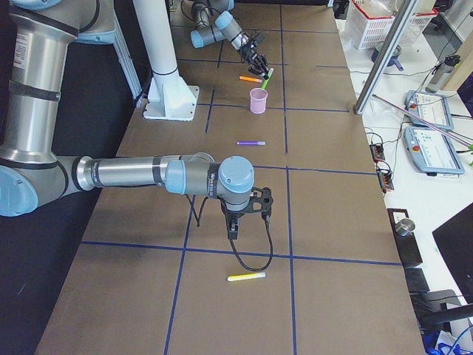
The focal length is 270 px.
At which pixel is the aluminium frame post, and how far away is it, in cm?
(392, 38), 110.2 cm
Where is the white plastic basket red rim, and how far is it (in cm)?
(369, 23), 180.7 cm
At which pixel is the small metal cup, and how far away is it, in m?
(405, 226), 1.091 m
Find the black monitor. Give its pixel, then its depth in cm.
(454, 237), 90.5 cm
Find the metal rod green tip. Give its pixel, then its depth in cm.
(437, 128), 146.6 cm
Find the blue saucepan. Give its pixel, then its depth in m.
(379, 46), 1.206 m
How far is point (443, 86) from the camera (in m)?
1.707
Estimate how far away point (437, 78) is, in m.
1.611
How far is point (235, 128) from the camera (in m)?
1.384
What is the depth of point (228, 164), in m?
0.575
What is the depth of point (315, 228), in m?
1.071
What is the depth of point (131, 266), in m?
0.987
